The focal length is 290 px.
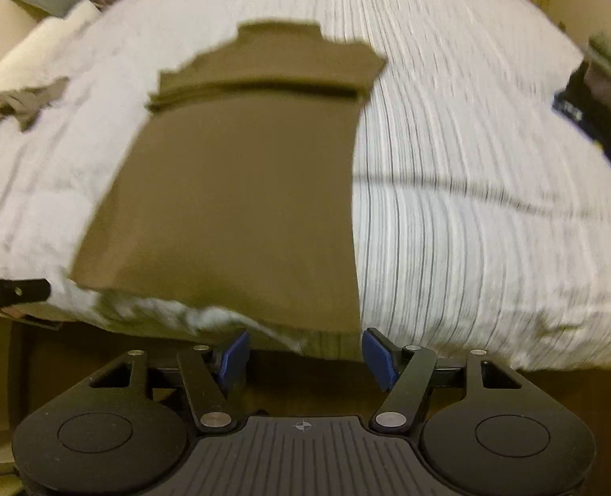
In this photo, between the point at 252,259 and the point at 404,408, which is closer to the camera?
the point at 404,408

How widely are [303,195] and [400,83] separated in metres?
0.27

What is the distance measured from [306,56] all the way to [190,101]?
208 mm

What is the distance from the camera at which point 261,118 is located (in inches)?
14.70

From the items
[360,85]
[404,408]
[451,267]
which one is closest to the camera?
[404,408]

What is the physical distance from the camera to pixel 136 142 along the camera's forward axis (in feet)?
1.30

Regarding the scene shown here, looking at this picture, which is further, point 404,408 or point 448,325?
point 448,325

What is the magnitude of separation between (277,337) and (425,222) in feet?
0.68

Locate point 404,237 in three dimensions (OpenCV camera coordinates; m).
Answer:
(0.102, -0.012, 0.293)

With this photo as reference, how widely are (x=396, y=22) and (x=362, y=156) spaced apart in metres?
0.42

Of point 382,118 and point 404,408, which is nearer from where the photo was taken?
point 404,408

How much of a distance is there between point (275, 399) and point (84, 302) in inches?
23.69

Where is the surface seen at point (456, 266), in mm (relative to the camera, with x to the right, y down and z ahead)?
(159, 18, 281)

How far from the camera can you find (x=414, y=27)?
0.47 meters

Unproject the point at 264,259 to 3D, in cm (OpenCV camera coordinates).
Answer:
(-4.2, 1.2, 30.4)

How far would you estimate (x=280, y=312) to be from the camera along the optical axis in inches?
11.48

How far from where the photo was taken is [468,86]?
38.9 centimetres

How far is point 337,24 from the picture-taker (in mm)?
491

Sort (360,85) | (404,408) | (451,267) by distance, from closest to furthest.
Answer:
(404,408), (451,267), (360,85)

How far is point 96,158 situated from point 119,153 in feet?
0.21

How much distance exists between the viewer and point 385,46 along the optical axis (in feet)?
1.46

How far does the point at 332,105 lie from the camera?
0.38 m

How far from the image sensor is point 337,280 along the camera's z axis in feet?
0.96
